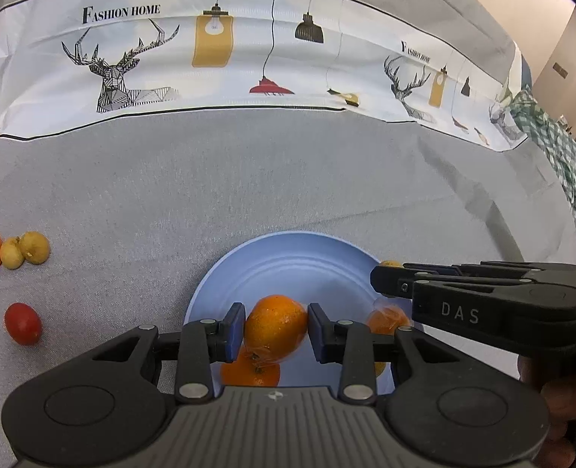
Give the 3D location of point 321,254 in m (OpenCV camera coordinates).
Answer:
(0.030, 0.018, 0.250)

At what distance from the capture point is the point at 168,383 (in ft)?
0.510

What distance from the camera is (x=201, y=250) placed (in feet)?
0.768

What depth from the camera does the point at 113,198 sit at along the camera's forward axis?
23.0 centimetres

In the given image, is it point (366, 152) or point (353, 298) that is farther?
point (366, 152)

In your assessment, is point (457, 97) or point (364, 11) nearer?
point (364, 11)

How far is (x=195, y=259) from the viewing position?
228 millimetres

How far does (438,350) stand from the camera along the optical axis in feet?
0.249

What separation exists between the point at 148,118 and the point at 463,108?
35.66 inches

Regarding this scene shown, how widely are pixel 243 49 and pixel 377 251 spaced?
380mm

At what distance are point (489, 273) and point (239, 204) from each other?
0.746 ft

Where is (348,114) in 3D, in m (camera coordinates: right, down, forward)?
(0.107, -0.208, 0.449)

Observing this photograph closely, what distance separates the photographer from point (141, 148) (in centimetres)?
27.5

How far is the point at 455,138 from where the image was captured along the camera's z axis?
61.8cm

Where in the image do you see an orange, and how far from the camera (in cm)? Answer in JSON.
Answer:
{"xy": [276, 325], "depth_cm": 13.8}

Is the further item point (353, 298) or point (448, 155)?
point (448, 155)

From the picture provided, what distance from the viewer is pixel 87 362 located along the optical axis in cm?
5.9

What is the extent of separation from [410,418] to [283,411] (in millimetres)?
29
